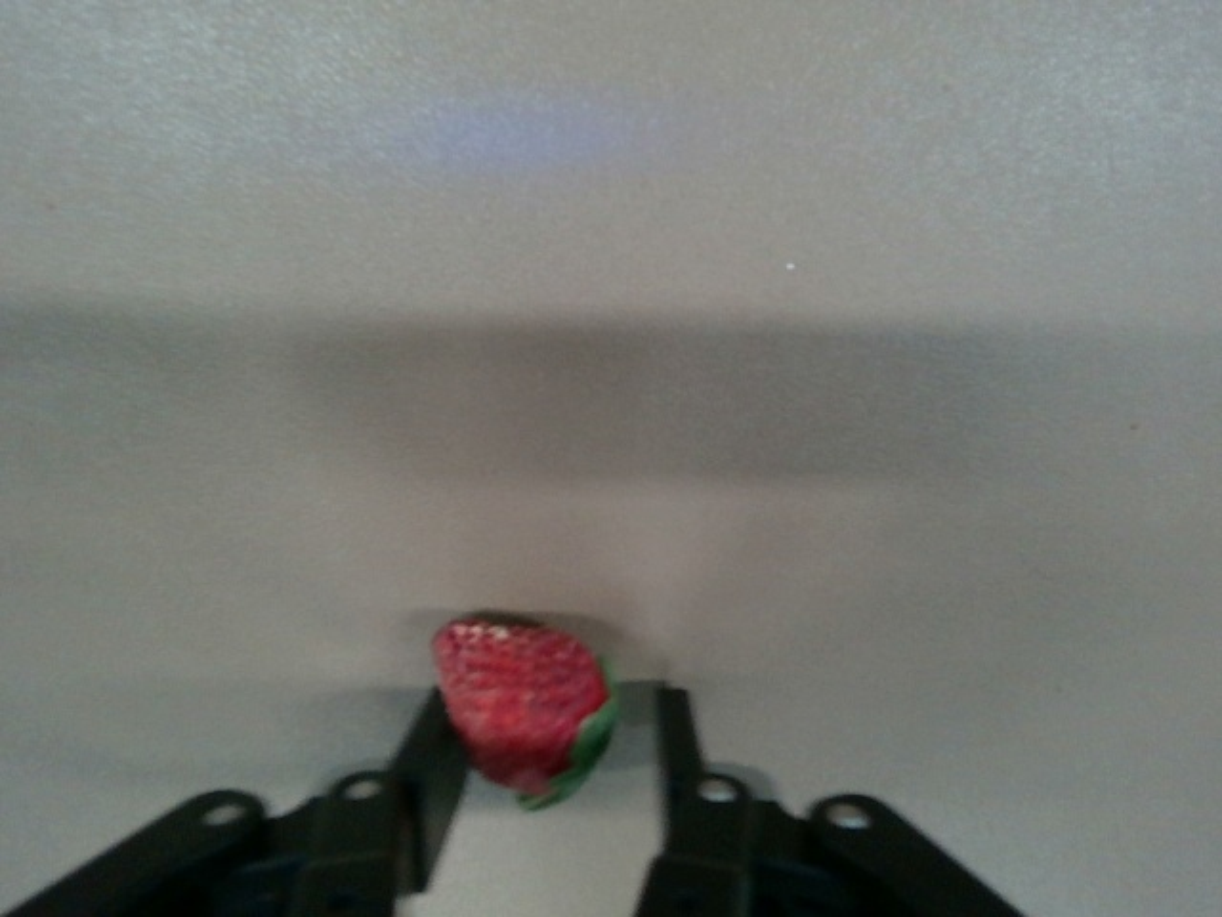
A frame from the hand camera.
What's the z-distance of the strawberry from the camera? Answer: About 13.5 cm.
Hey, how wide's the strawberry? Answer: About 2.9 cm.
